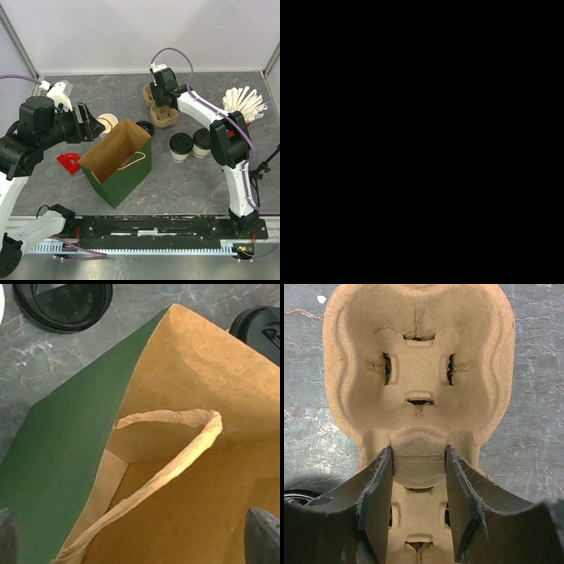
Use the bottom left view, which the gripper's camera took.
Work out how far point 228,303 is from the camera's viewpoint. Answer in centimeters. Tell me briefly.
It's 60.4 centimeters away.

am i right that point 177,491 is further from camera than point 130,470
(yes/no)
No

Point 200,525 is how far from the camera? Answer in centimeters. Tell me briefly.
The depth is 31.6 centimeters.

Distance of point 65,430 from the lens? Answer in centimeters. Tell me briefly.
Maybe 30.1 centimeters.

Depth estimate for point 189,388, please. Answer in centimeters. Tell me briefly.
30.0 centimeters.

Give me the range from the camera to point 178,366. Answer in centimeters. Tell me briefly.
28.4 centimeters or so.

